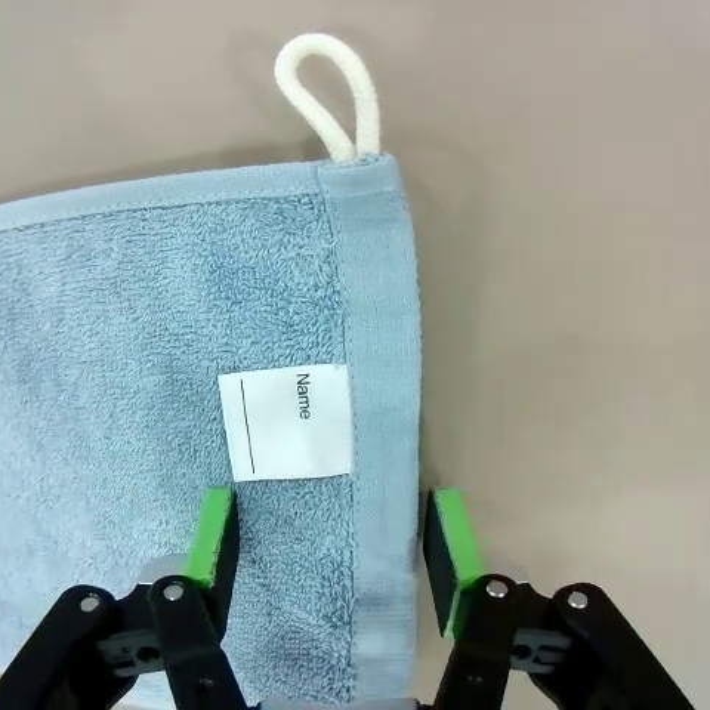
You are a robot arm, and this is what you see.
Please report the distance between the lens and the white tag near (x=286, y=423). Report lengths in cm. 14.0 centimetres
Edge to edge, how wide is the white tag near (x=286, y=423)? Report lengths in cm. 3.4 centimetres
